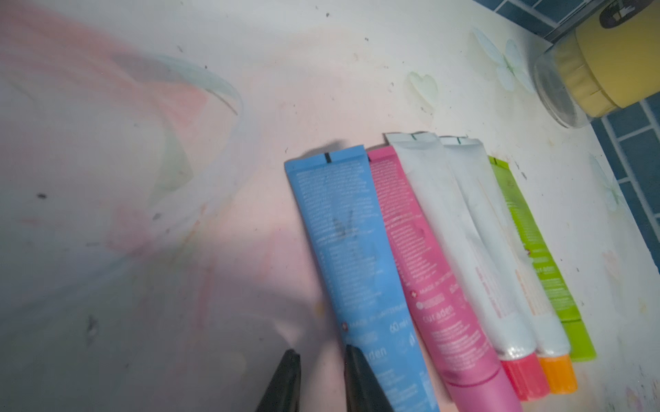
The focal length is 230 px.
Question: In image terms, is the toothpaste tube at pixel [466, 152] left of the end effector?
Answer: no

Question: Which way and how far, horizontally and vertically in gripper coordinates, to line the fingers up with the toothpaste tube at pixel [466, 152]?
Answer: right 0.110 m; up 0.049 m

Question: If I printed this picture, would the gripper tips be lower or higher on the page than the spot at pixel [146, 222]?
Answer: lower

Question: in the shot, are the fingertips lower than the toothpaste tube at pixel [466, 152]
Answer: yes

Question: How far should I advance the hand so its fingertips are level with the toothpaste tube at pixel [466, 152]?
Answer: around 0.118 m

